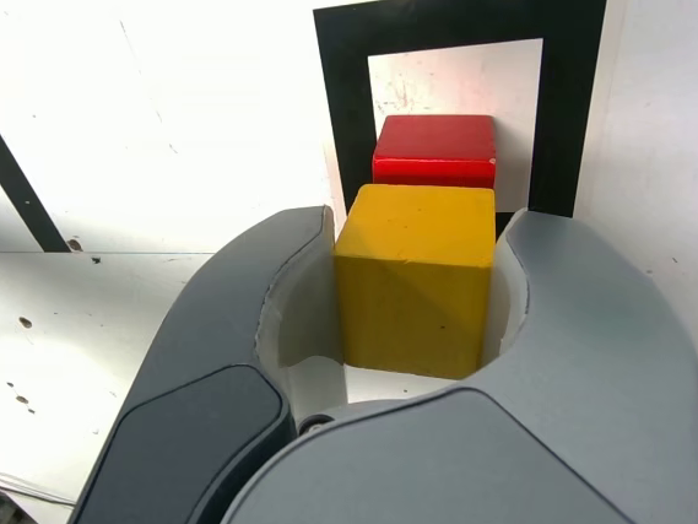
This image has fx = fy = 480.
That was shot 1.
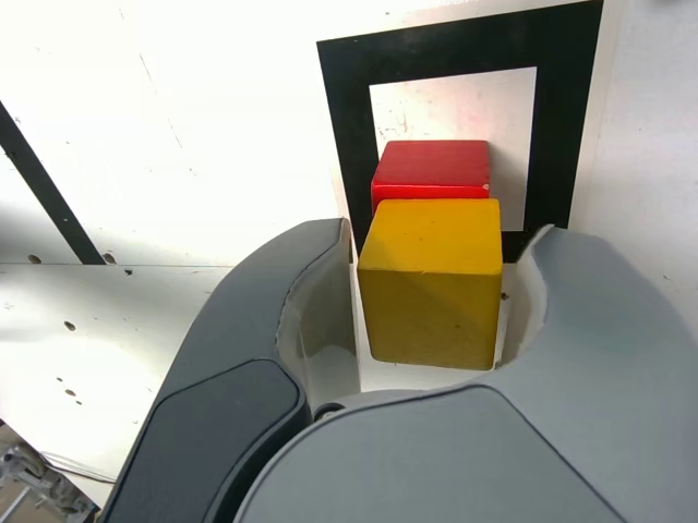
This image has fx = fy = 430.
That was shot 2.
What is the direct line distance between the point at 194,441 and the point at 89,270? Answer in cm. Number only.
26.5

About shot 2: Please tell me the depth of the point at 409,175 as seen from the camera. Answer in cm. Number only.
15.1

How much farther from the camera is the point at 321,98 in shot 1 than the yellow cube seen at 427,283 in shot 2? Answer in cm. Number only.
7.7

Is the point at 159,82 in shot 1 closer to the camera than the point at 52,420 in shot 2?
Yes.

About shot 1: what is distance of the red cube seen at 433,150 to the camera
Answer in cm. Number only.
16.2

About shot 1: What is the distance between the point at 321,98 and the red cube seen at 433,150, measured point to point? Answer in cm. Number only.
5.7

